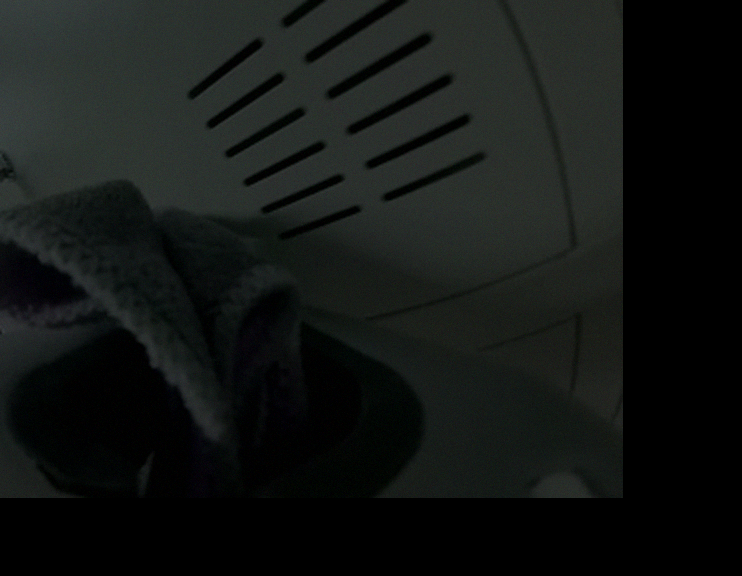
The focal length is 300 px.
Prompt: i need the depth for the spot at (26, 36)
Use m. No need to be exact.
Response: 0.06 m

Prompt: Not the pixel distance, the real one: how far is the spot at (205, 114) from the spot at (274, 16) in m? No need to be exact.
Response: 0.03 m

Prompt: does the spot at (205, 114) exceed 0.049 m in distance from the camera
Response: Yes

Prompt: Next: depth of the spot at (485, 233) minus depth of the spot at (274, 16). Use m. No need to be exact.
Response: 0.03 m

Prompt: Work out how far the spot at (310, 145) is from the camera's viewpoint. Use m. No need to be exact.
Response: 0.08 m

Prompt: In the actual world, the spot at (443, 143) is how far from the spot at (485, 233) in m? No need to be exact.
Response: 0.03 m

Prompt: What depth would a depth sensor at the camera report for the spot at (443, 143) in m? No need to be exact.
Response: 0.07 m

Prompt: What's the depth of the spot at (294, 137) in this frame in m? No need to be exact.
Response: 0.08 m

